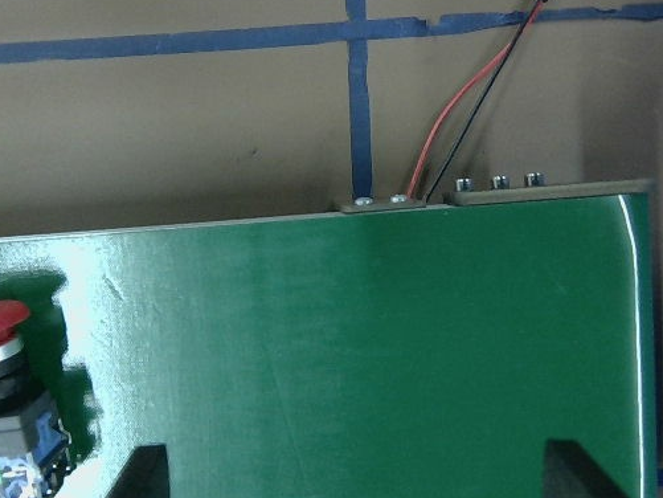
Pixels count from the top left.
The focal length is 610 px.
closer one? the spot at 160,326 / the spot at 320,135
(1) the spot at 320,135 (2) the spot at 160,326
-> (2) the spot at 160,326
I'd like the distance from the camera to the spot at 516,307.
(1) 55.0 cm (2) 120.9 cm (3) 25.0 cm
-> (3) 25.0 cm
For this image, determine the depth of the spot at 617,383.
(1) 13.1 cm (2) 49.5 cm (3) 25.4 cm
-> (3) 25.4 cm
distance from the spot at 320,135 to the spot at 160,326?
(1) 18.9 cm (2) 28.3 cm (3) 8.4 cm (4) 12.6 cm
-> (4) 12.6 cm
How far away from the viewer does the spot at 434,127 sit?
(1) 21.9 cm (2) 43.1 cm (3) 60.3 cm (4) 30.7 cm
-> (4) 30.7 cm
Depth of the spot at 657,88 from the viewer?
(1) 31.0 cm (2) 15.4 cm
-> (1) 31.0 cm
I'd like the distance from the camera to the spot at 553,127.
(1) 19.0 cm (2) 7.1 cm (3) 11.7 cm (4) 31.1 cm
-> (4) 31.1 cm
